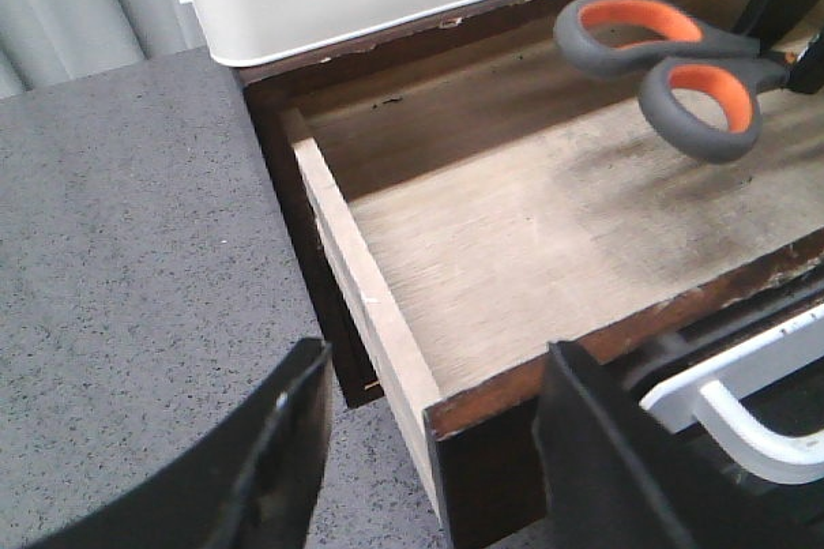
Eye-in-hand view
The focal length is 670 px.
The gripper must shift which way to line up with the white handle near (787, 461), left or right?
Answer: right
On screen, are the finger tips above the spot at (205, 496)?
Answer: yes
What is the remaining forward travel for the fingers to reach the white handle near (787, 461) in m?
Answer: 0.040 meters
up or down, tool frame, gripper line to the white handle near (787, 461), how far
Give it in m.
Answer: 0.052 meters down
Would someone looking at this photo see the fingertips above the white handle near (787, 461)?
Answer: yes
